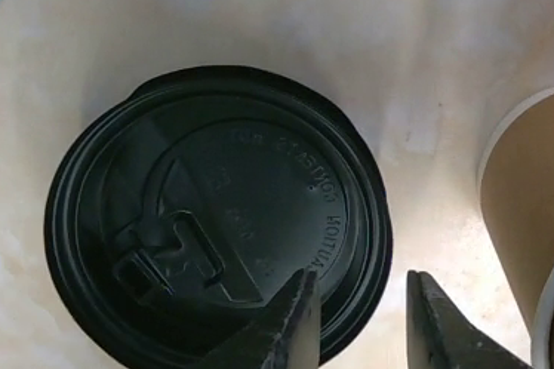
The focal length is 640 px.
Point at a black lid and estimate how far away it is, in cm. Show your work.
Position in the image: (218, 191)
Edges: (46, 238), (384, 201)
Size in the image = sqrt((384 - 46)^2 + (238 - 201)^2) = 340 px
True size ≈ 9.1 cm
Distance = focal length * true size / size in the image = 640 * 9.1 / 340 = 17.1 cm
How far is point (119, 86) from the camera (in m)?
0.19
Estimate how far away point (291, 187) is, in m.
0.18
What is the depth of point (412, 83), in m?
0.20
